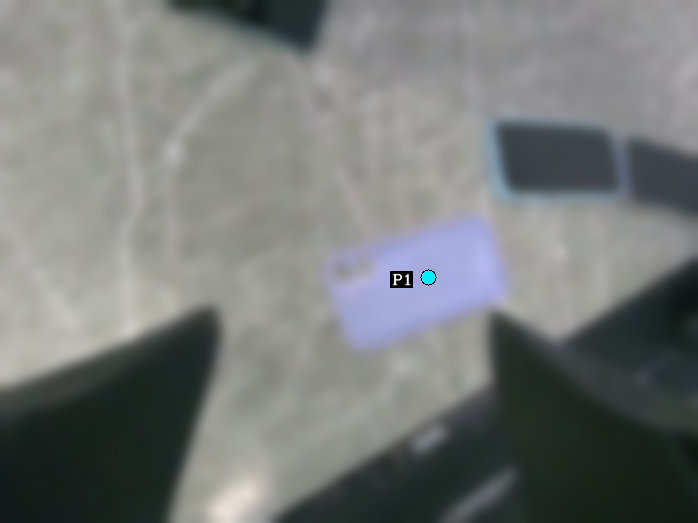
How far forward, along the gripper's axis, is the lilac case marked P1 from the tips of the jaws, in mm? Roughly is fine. Around 153mm forward.
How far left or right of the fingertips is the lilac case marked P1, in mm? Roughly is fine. 51mm right, approximately.
